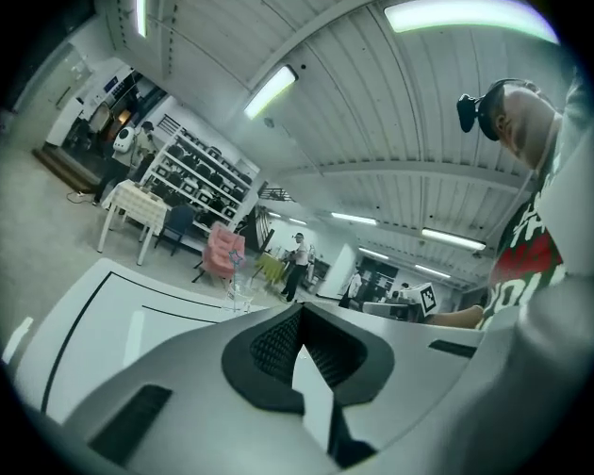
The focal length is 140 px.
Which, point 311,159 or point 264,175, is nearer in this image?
point 311,159

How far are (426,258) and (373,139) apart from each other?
4394mm

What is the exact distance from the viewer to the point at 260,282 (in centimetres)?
341.2

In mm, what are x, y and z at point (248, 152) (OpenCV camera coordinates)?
(-1354, -2371, 3505)

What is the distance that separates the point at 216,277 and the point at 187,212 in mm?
1290

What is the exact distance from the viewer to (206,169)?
7.990ft

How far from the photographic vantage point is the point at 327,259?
187.46 inches

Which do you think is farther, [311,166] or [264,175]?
[264,175]

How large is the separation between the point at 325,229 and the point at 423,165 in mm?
3632

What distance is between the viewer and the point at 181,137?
1.871 m

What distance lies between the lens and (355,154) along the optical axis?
2.029 meters

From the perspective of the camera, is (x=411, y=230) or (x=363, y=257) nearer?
(x=411, y=230)

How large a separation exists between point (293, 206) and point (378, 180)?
316.0 centimetres

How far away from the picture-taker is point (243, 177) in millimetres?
3029

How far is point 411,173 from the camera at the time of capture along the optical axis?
153.8 cm

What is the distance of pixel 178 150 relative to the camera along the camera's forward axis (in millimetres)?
1972

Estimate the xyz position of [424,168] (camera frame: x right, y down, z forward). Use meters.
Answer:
(1.666, -0.906, 1.369)

